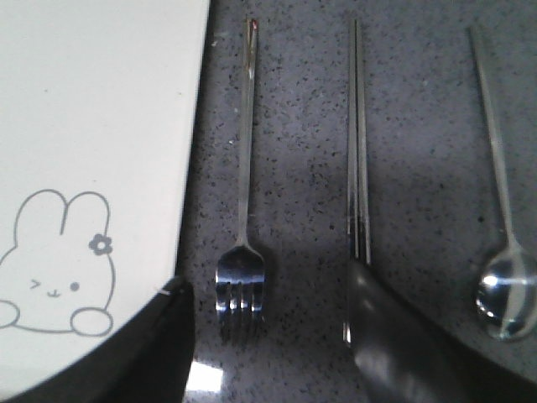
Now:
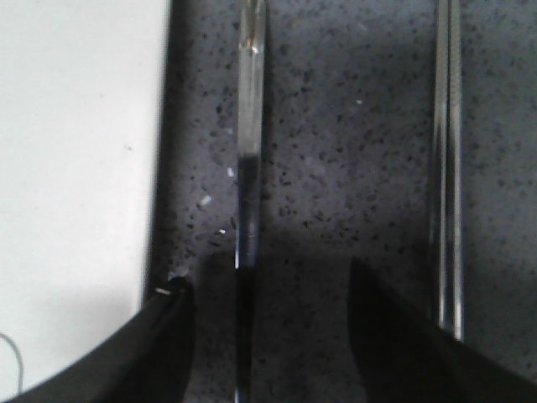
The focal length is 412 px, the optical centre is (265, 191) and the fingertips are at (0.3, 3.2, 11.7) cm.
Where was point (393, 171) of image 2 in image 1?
[328, 111]
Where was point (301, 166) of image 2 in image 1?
[276, 107]
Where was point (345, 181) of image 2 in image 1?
[301, 116]
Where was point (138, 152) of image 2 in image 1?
[184, 96]
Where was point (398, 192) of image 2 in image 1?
[330, 123]
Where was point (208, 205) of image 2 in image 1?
[222, 127]
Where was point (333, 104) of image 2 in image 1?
[294, 76]
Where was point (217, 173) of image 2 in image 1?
[228, 110]
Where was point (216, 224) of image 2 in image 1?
[227, 137]
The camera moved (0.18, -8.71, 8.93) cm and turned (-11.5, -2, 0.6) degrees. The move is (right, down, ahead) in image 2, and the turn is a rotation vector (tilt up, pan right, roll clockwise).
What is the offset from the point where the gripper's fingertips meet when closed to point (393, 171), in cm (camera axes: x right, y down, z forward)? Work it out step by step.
Same point in image 1: (328, 111)
Lens distortion: small
Corrected for the turn = (328, 111) rotated by (11.5, 2, -0.6) degrees = (346, 19)
Shift in y = 19 - 171 = -152 px
Pixels from centre = 19 - 191 = -172 px
Depth = (focal length · move down - pixels from centre · move ahead) / shift = (412 · (-8.71) - (-172) · 8.93) / (-152) = (-3588.52 - (-1535.96)) / (-152) = -2052.56 / (-152) = 13.5 cm
Right of the camera = (x - centre x) · depth / focal length = (393 - 265) · 13.5 / 412 = 4.2 cm
Down from the camera = (y - centre y) · depth / focal length = (171 - 191) · 13.5 / 412 = -0.7 cm
Offset = (right, down, depth) - fingertips = (4.2, -0.7, 13.5) - (0.3, 3.2, 11.7) = (3.9, -3.9, 1.8) cm
Is that point where the fingertips would close? no
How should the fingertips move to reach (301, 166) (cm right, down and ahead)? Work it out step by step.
Same point in image 1: (276, 107)
Lens distortion: small
Corrected for the turn = (276, 107) rotated by (11.5, 2, -0.6) degrees = (290, 15)
Shift in y = 15 - 166 = -151 px
Pixels from centre = 15 - 191 = -176 px
Depth = (focal length · move down - pixels from centre · move ahead) / shift = (412 · (-8.71) - (-176) · 8.93) / (-151) = (-3588.52 - (-1571.68)) / (-151) = -2016.84 / (-151) = 13.4 cm
Right of the camera = (x - centre x) · depth / focal length = (301 - 265) · 13.4 / 412 = 1.2 cm
Down from the camera = (y - centre y) · depth / focal length = (166 - 191) · 13.4 / 412 = -0.8 cm
Offset = (right, down, depth) - fingertips = (1.2, -0.8, 13.4) - (0.3, 3.2, 11.7) = (0.9, -4.0, 1.7) cm
Is that point where the fingertips would close? no
